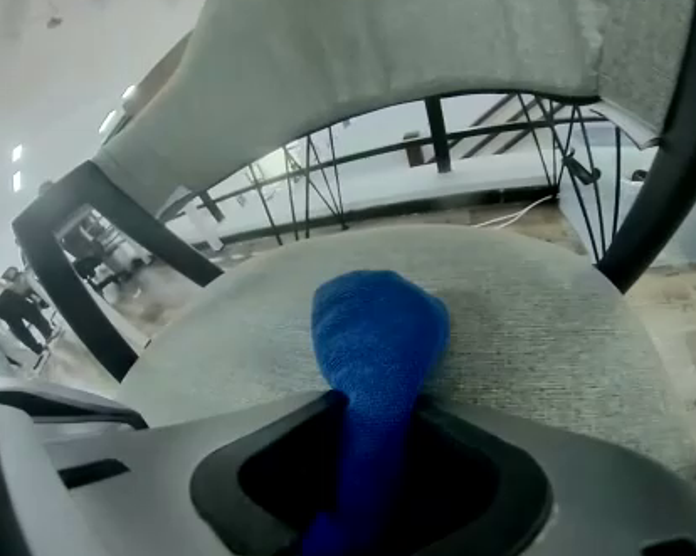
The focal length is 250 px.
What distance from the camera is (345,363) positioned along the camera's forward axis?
10.2 centimetres

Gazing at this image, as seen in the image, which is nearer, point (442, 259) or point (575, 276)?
point (575, 276)

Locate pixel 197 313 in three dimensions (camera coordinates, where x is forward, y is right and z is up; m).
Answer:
(0.244, -0.154, -0.036)

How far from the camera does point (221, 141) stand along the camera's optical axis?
0.270 meters

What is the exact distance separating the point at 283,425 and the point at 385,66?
29.3cm

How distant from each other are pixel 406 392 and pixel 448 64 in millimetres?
253

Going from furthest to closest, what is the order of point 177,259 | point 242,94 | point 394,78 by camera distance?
point 177,259 → point 242,94 → point 394,78

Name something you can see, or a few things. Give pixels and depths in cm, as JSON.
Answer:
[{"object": "seat", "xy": [540, 318], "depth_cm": 11.1}]

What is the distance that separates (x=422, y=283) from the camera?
16.3cm

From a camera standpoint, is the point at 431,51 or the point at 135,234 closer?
the point at 431,51

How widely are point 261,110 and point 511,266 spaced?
0.303 metres

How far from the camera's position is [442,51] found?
0.546 ft

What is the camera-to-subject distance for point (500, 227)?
2.508 feet

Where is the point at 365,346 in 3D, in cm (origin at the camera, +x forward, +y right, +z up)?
(10.3, 0.7, -2.8)

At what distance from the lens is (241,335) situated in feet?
0.625

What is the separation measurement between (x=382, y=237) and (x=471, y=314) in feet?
0.382

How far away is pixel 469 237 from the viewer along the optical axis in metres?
0.183

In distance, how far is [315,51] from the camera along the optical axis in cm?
21.6
